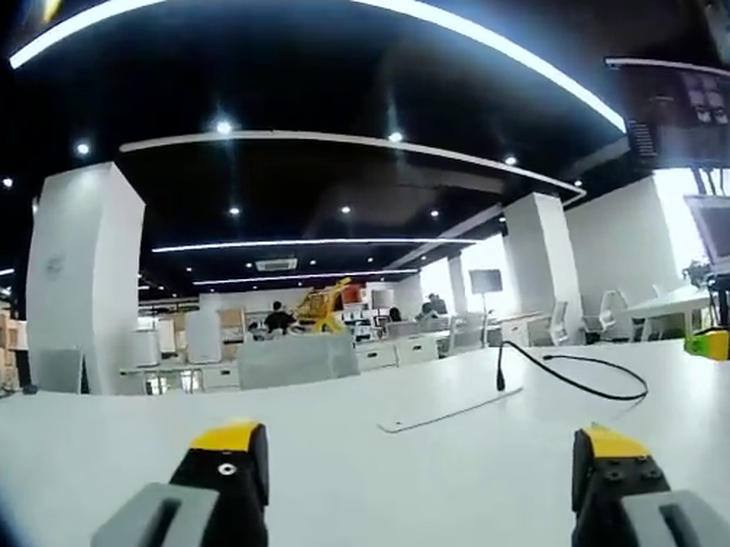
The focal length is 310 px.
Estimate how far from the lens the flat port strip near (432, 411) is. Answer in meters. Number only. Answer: 0.51
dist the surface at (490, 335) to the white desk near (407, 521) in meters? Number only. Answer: 3.15
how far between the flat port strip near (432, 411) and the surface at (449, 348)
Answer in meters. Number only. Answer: 2.34
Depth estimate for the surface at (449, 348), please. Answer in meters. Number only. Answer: 2.71
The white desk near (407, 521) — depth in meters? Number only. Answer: 0.20
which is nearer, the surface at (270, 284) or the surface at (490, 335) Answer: surface at (490, 335)
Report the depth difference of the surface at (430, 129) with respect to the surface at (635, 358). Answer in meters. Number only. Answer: 2.55
